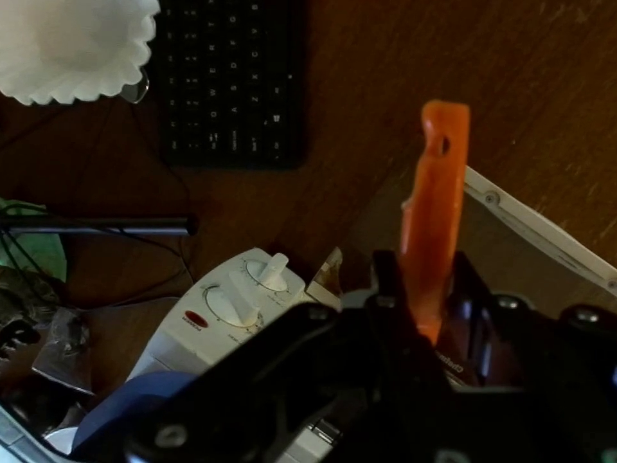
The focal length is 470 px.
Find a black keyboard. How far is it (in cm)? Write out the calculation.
Pixel: (229, 45)
Edge pixels: (154, 84), (302, 84)
Size in the image = 302 - 154 = 148 px
Physical size ≈ 13.5 cm
Distance = focal length · physical size / size in the image = 470 · 13.5 / 148 = 42.9 cm
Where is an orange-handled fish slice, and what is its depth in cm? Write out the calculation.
Pixel: (432, 208)
Edge pixels: (403, 217), (458, 226)
Size in the image = √((458 - 403)² + (226 - 217)²) = 56 px
Physical size ≈ 1.8 cm
Distance = focal length · physical size / size in the image = 470 · 1.8 / 56 = 15.1 cm
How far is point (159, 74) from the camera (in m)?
0.43
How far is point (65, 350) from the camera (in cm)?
50.5
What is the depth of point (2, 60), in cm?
41.3
